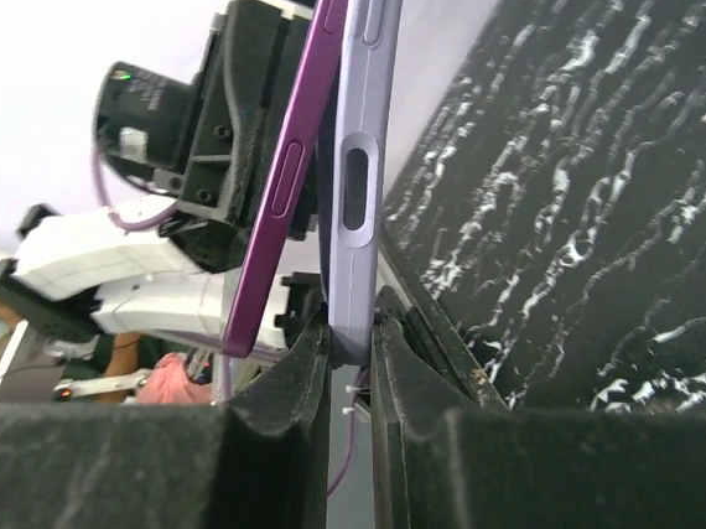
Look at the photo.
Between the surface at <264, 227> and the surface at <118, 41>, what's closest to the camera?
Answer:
The surface at <264, 227>.
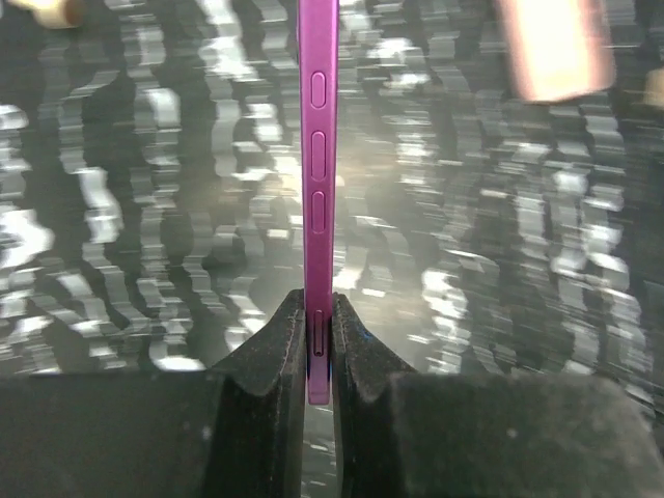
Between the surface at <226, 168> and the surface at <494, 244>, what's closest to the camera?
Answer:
The surface at <226, 168>.
